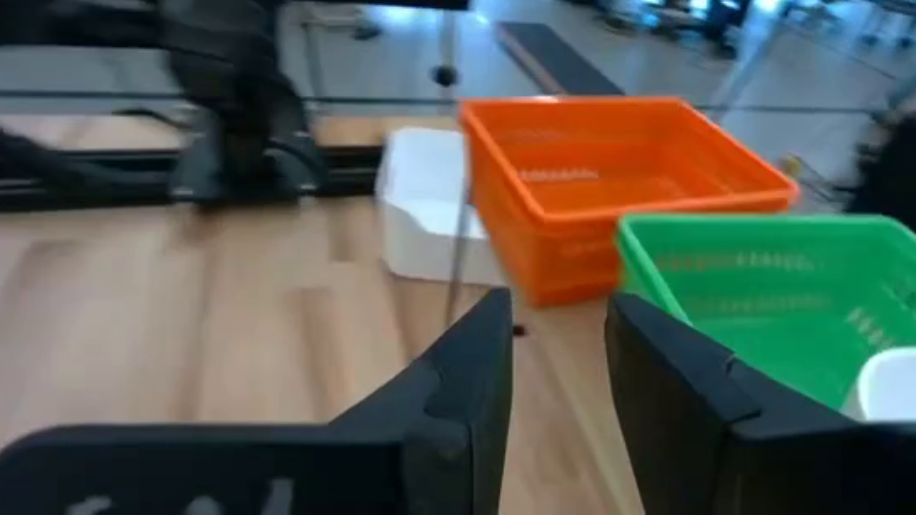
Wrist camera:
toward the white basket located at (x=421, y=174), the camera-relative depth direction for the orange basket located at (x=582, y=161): farther
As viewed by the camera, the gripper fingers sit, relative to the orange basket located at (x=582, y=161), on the left.
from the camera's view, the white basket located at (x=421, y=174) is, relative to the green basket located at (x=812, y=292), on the left.
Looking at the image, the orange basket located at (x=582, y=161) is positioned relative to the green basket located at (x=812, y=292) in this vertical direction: up.
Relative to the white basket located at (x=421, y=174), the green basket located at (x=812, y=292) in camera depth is closer.
